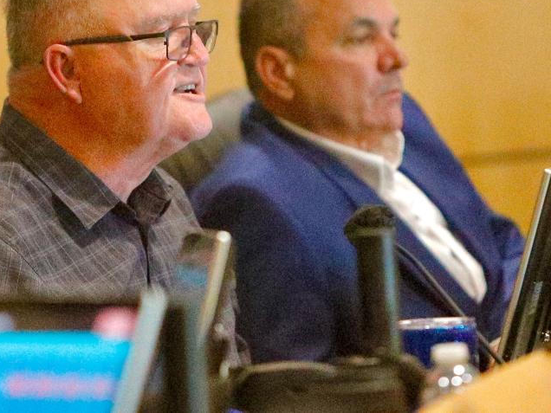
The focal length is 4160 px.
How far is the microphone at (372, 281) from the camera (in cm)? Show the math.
Edge pixels: (368, 205), (377, 356)
True span across the line of sight: about 14.8 cm
Span in pixels = sqrt((377 - 368)^2 + (356 - 205)^2) = 151 px
Distance from the camera = focal length * true span / span in pixels = 4160 * 14.8 / 151 = 407.7 cm
